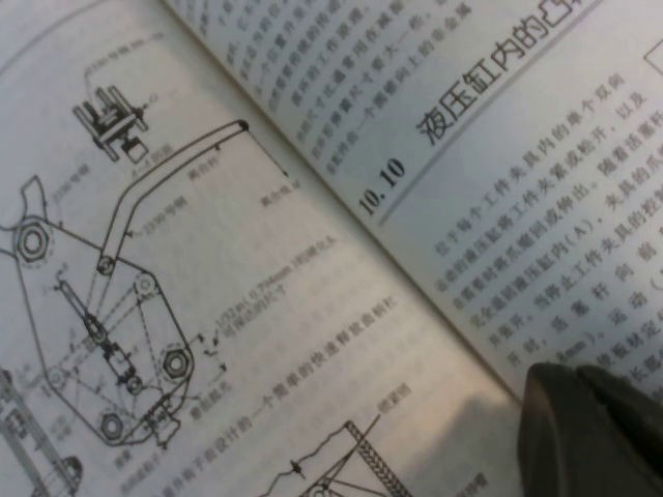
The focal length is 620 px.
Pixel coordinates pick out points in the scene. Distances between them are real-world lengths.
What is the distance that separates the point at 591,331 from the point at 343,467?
0.052 metres

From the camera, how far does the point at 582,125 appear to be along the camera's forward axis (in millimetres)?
107

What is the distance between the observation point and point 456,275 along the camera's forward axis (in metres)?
0.122

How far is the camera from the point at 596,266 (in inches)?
4.24

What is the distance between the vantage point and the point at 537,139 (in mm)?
110

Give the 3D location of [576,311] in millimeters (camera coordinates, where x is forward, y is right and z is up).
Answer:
(111, 44, -10)

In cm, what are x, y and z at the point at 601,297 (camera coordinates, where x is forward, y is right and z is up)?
(10.8, 4.7, -0.7)

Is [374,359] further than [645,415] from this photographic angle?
Yes

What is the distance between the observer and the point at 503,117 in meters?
0.111

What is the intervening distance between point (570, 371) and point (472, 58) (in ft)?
0.189

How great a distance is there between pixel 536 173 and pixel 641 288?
2.6 cm

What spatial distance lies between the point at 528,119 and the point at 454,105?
1.4 centimetres

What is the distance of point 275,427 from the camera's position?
0.124 metres

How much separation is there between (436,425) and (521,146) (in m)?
0.055

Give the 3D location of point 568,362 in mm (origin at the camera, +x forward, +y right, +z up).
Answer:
(114, 44, -19)

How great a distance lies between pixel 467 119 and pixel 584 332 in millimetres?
43

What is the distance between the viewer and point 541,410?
0.324 ft

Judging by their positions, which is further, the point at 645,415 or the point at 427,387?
the point at 427,387

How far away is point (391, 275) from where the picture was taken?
0.442 ft

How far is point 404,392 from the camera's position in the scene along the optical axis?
123 mm
